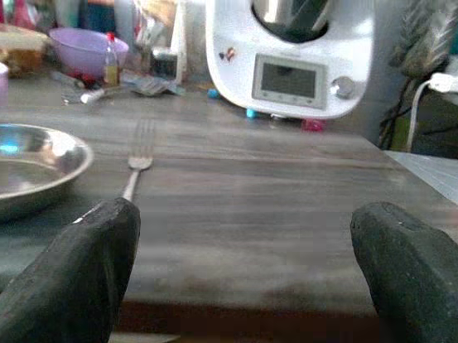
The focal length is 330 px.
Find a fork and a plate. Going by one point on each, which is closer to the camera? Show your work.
Fork: at (142, 152), depth ≈ 35.1 cm
Plate: at (15, 169), depth ≈ 26.1 cm
Depths: 26.1 < 35.1
Closer: plate
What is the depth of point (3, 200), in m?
0.196
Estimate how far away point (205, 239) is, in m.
0.231
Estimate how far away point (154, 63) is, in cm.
66.8
